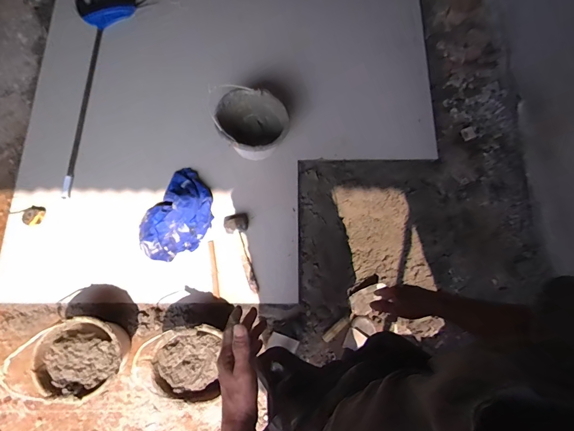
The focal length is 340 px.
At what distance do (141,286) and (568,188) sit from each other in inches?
63.64

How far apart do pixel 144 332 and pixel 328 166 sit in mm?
996

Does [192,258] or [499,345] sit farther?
[192,258]

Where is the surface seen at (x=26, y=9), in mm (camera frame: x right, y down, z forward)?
(-1323, -1043, 1740)

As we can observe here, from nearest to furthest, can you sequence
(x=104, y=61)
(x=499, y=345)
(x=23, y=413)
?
(x=499, y=345)
(x=23, y=413)
(x=104, y=61)

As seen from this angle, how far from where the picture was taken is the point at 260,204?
141.7 centimetres

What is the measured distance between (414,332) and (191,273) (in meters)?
0.882

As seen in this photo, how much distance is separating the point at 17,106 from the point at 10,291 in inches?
33.20

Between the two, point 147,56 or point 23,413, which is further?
point 147,56

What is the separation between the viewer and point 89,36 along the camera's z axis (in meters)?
1.609

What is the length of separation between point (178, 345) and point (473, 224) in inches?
47.76

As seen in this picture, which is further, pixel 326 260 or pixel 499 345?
pixel 326 260

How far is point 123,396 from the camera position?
1279 millimetres

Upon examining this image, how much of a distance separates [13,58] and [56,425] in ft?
5.413

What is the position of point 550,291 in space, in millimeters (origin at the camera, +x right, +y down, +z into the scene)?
(297, 85, 387)

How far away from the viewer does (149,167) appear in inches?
60.94

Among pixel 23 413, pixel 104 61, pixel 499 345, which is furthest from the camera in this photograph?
pixel 104 61

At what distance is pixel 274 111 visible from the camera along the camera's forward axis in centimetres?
134.3

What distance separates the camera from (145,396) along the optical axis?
1281 mm

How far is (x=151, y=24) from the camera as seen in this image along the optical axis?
1.633 meters

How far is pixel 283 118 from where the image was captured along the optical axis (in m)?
1.336

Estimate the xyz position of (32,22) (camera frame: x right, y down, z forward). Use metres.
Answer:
(-1.271, -0.964, 1.714)

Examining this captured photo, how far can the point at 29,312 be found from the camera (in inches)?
53.63
